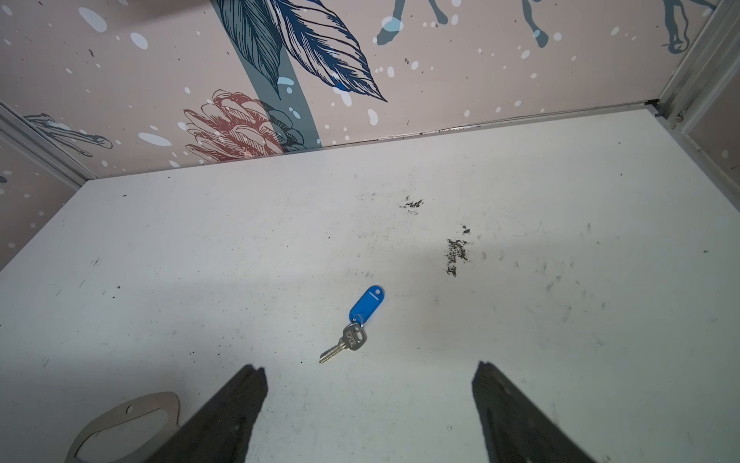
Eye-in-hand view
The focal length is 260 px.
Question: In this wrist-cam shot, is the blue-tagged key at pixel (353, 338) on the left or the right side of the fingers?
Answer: Left, no doubt.

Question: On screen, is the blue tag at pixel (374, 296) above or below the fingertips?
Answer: The blue tag at pixel (374, 296) appears above the fingertips in the frame.

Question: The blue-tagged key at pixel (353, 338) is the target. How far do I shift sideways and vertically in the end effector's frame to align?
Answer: Go 1 in to the left and 5 in down.

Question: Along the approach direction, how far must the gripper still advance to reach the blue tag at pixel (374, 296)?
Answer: That'd be 7 in.

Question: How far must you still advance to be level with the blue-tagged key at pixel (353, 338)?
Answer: Something like 5 in.

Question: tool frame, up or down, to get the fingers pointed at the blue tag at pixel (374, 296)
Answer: For pointing at the blue tag at pixel (374, 296), the required vertical shift in the gripper frame is down.

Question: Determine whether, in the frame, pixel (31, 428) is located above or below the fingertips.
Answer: In the frame, pixel (31, 428) is below the fingertips.

